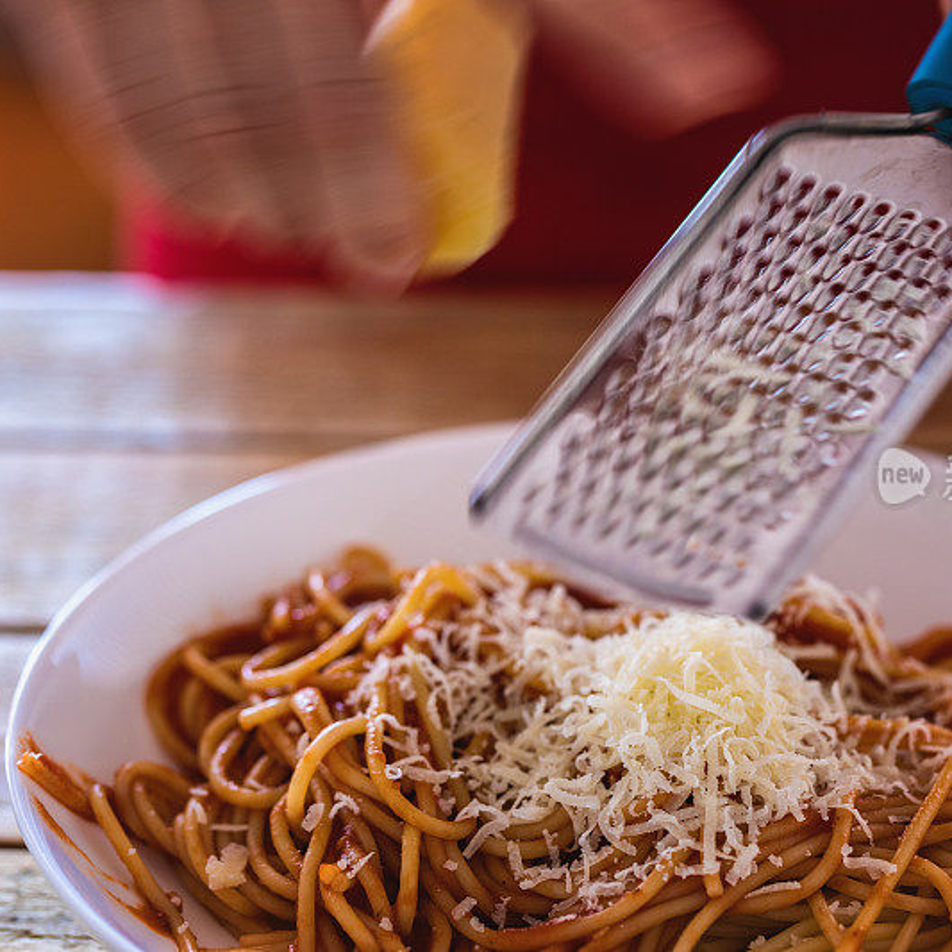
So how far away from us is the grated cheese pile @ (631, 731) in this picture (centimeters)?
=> It's about 38.3 centimeters away.
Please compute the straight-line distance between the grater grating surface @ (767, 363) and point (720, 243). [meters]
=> ~0.023 meters
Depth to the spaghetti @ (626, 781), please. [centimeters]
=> That's 38.3 centimeters.
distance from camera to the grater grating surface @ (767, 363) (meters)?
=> Its depth is about 0.383 meters.
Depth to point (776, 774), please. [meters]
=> It's 0.380 meters away.
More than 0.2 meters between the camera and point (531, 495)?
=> Yep
